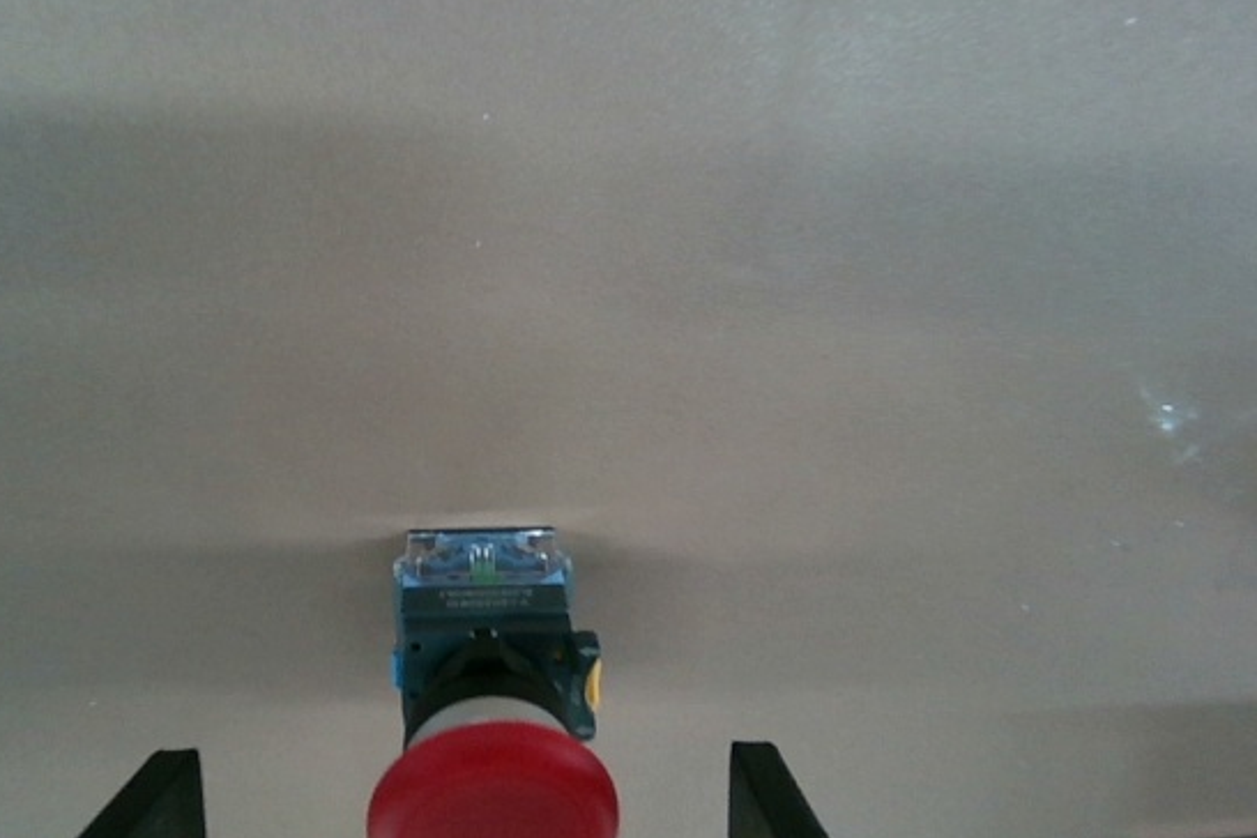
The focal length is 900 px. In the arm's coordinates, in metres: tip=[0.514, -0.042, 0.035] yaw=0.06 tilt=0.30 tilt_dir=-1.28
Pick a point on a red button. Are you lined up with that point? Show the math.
Red button: pixel (491, 834)
Where the gripper would land: (471, 766)
Gap right in the picture ~ 0.003 m
Gap up in the picture ~ 0.015 m (as if seen from straight overhead; perspective puts the point's pixel below the landing spot)
Picture right, in the arm's axes = (cos(yaw), sin(yaw)) = (cos(0.06), sin(0.06)) = (0.998, 0.060)
Picture up, in the arm's axes = (-sin(yaw), cos(yaw)) = (-0.060, 0.998)
Move = gap right * picture right + gap up * picture up = 0.003 * (0.998, 0.060) + 0.015 * (-0.060, 0.998) = (0.002, 0.015) m
Goal = tip + move = (0.514, -0.042) + (0.002, 0.015) = (0.516, -0.027) m
Length of the move = sqrt(0.002**2 + 0.015**2) = 0.015 m
Lined up (within 0.02 m)? 0.015 < 0.02, so yes
